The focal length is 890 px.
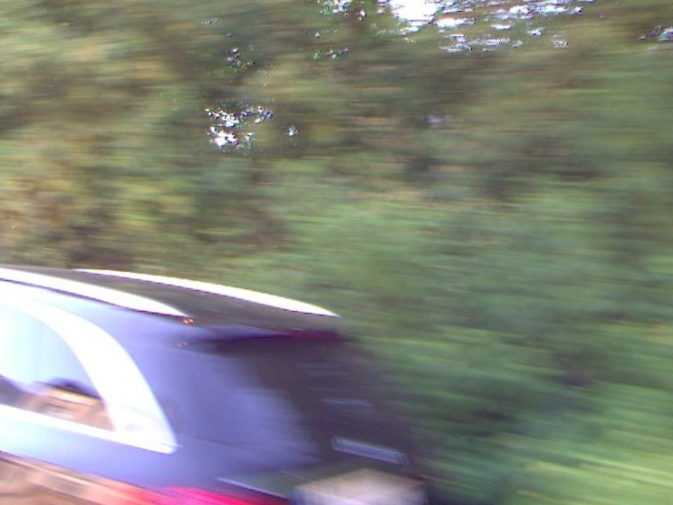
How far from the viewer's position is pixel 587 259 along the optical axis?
394cm

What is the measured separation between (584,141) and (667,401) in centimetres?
202

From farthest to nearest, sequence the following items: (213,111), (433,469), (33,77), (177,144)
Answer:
(213,111) > (177,144) > (33,77) > (433,469)

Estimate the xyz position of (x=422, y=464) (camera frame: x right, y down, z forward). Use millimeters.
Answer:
(363, 858, 3687)

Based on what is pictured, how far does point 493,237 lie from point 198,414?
3027 mm

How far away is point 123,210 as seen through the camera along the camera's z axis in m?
5.41

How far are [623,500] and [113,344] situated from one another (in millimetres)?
1842

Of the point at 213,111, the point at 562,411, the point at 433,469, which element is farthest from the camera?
the point at 213,111

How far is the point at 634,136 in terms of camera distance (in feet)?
14.1

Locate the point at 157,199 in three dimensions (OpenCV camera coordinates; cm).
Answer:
(-117, -33, 596)

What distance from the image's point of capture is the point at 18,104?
19.0 feet

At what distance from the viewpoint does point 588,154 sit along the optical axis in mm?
4979

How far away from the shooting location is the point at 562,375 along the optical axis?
4.28 m

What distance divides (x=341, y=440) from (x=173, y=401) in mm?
586

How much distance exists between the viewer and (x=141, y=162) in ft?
18.4

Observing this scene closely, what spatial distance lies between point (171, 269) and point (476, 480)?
10.1 feet

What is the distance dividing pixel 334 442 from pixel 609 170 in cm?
278

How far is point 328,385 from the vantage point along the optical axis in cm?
316

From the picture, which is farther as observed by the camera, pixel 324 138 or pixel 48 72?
pixel 324 138

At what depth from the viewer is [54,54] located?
5349mm

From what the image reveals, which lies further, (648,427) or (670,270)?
(670,270)

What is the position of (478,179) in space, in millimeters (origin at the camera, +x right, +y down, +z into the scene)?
(881, -423, 5560)

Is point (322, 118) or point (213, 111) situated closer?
point (322, 118)
